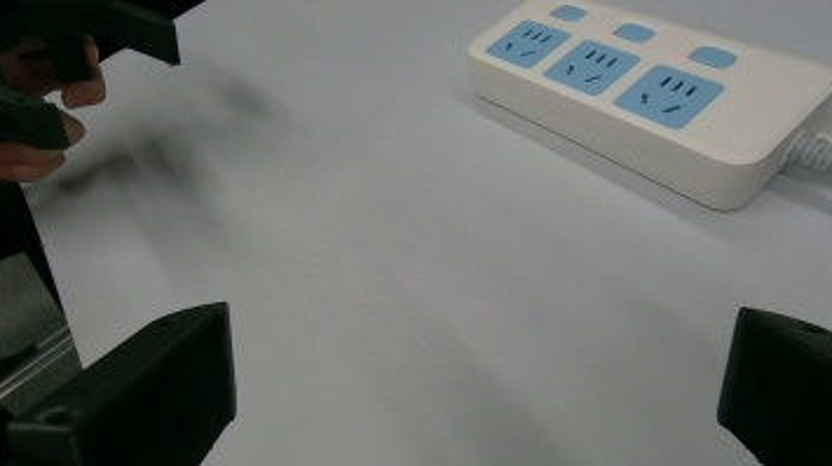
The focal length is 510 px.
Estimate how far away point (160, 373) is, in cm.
7.1
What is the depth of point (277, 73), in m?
0.378
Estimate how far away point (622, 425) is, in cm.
18.1
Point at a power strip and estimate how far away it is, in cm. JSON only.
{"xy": [680, 99], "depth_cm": 21.7}
